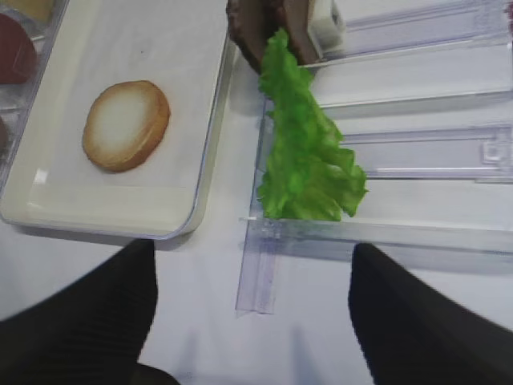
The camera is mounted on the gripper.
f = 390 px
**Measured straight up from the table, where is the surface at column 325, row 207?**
32mm

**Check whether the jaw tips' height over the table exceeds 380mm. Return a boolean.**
False

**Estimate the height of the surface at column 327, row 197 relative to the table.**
38mm

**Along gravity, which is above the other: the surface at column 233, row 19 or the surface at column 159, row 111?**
The surface at column 233, row 19

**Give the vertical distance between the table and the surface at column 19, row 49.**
33mm

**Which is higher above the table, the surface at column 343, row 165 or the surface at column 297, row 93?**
The surface at column 297, row 93

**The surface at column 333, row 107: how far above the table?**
0mm

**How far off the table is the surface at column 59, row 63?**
18mm

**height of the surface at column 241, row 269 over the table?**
0mm

